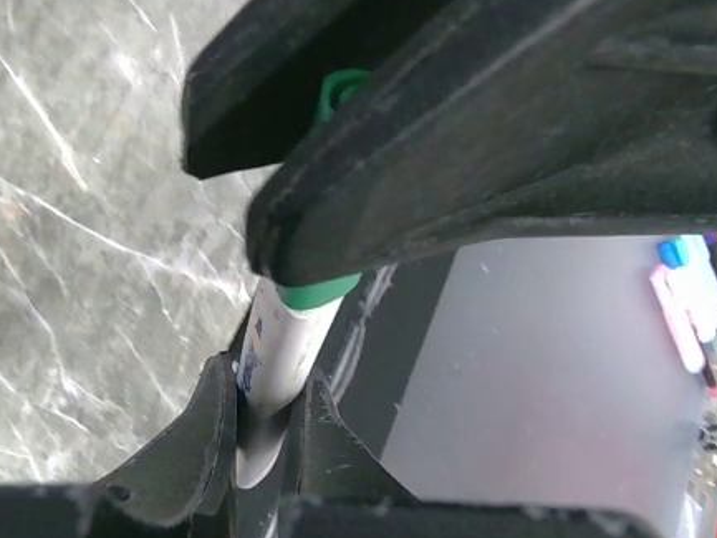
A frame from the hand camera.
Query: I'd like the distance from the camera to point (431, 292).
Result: approximately 43.4 centimeters
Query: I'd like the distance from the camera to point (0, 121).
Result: approximately 27.6 centimeters
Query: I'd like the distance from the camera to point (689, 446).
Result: approximately 65.4 centimeters
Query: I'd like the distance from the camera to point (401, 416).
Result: approximately 40.7 centimeters
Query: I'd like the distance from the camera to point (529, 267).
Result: approximately 51.0 centimeters
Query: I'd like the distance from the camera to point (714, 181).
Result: approximately 9.2 centimeters
